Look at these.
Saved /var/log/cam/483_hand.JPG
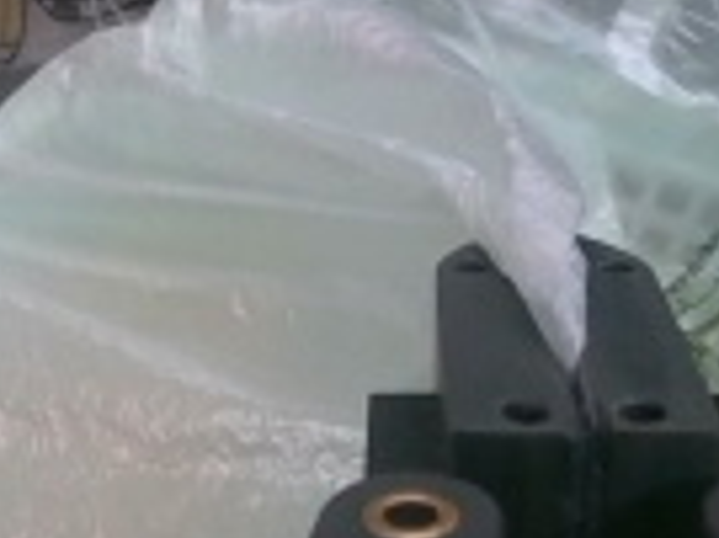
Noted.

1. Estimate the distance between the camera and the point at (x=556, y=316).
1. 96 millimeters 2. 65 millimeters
1
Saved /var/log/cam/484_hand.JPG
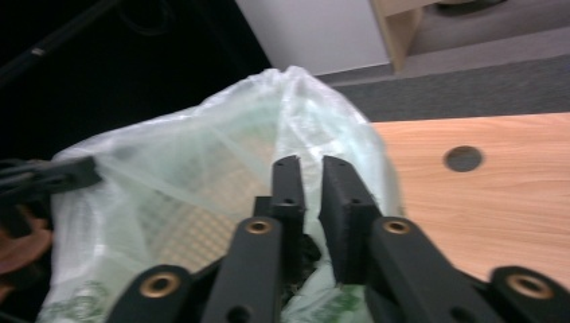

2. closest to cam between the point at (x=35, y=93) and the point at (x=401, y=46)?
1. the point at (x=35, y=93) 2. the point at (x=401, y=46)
1
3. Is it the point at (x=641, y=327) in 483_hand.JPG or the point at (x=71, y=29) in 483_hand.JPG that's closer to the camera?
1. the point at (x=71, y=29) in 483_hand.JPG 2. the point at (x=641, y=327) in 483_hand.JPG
2
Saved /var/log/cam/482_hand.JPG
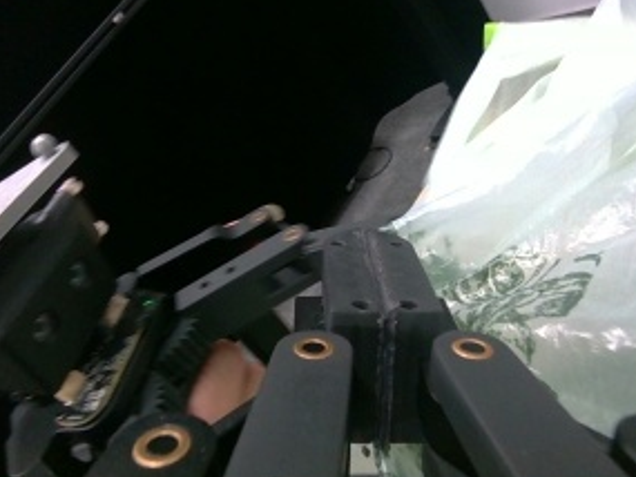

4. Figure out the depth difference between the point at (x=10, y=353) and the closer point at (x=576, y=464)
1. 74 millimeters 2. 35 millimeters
1
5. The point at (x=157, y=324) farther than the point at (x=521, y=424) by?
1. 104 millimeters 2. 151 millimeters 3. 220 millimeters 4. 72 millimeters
1
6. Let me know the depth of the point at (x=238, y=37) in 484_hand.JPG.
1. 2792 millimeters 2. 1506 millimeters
2
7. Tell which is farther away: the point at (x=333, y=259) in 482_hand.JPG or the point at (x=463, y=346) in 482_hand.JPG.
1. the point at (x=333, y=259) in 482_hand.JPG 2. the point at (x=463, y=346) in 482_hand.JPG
1
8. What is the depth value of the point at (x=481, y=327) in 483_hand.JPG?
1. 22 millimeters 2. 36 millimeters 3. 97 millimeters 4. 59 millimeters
3
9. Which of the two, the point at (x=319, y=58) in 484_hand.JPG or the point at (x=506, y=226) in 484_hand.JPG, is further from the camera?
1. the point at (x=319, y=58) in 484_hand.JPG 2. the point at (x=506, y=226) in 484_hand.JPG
1
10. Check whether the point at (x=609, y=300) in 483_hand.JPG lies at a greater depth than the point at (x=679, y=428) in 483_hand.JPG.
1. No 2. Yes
2
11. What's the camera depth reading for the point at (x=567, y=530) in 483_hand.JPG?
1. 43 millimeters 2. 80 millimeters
2
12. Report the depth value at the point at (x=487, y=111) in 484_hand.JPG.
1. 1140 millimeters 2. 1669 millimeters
1
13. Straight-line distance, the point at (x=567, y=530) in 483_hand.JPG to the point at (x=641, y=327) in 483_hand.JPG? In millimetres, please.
21 millimeters.
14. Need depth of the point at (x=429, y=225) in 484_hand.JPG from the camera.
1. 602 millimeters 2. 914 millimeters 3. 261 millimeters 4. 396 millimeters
4
